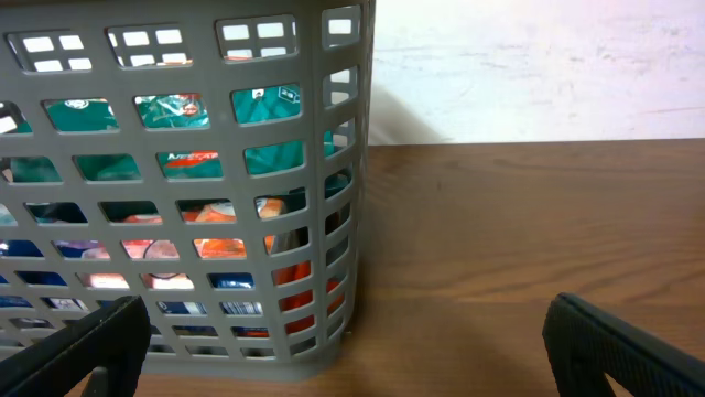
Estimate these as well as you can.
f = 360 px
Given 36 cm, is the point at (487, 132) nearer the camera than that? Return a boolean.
false
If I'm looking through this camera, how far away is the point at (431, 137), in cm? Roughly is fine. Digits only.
61
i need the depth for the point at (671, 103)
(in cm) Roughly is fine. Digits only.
55
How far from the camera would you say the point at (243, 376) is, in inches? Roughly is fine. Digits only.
10
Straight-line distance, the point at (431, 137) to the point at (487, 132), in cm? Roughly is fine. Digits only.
9
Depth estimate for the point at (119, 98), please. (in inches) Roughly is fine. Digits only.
5
